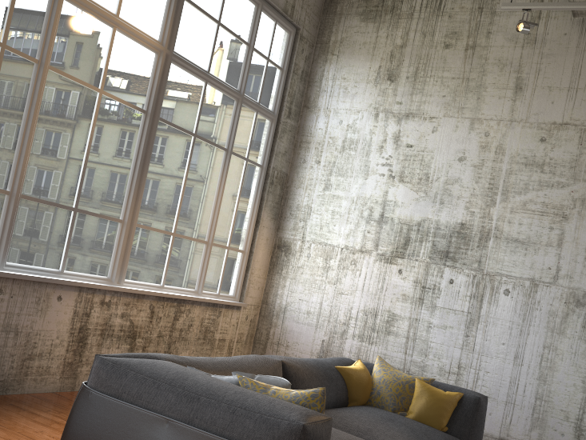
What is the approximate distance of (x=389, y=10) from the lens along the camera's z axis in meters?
8.63

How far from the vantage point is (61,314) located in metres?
5.99

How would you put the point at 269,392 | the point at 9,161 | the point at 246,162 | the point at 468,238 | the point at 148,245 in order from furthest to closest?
the point at 246,162 > the point at 468,238 > the point at 148,245 > the point at 9,161 > the point at 269,392

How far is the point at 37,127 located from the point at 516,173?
4.80m

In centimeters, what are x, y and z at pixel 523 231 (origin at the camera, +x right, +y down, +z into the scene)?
(241, 12, 742)

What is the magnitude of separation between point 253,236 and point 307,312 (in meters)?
1.12

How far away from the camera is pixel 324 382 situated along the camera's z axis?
4.77 metres

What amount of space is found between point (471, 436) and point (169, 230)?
367cm

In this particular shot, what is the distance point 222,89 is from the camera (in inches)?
300

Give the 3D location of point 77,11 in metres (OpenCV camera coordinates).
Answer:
(-1.74, -1.68, 5.84)

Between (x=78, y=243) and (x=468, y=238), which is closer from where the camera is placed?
(x=78, y=243)

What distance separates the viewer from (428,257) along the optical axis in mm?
7853

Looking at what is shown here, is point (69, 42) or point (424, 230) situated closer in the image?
point (69, 42)

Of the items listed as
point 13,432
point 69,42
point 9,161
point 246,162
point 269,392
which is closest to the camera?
point 269,392

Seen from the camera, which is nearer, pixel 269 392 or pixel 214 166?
pixel 269 392

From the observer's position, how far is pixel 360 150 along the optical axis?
8484 millimetres

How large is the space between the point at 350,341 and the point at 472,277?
1.58 meters

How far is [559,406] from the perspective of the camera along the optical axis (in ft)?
22.8

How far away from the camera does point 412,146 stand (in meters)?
8.17

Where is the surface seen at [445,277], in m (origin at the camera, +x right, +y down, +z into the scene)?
(1.67, 0.63, 7.72)

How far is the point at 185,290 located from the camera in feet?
24.7

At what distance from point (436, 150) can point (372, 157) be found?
30.4 inches

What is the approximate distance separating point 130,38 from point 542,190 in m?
4.36
